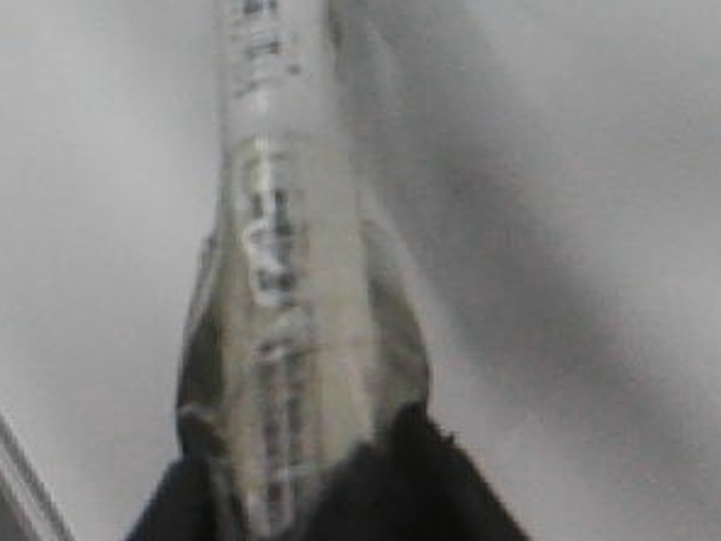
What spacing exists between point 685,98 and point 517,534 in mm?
116

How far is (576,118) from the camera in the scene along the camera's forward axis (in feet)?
0.652

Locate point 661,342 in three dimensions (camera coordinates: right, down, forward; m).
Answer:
(0.049, 0.012, 0.201)

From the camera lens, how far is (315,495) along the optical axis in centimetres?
10.3

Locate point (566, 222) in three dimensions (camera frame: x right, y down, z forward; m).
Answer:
(0.035, -0.008, 0.204)

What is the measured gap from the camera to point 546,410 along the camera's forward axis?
21.4cm

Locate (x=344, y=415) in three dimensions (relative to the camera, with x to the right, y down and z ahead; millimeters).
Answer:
(-2, 14, 117)

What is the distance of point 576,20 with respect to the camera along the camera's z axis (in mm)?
194

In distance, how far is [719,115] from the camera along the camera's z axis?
190mm

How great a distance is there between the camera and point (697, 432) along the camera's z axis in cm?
20.3

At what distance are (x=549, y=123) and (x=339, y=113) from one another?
0.067 m

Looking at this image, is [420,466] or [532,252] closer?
[420,466]

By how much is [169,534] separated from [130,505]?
0.166 m

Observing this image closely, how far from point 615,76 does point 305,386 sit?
0.098 metres

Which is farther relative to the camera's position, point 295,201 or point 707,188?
point 707,188

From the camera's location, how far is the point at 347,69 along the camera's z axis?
0.219 meters

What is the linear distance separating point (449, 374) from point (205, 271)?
96 mm

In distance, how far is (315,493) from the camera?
4.07 inches

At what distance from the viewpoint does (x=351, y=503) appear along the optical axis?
0.334 feet
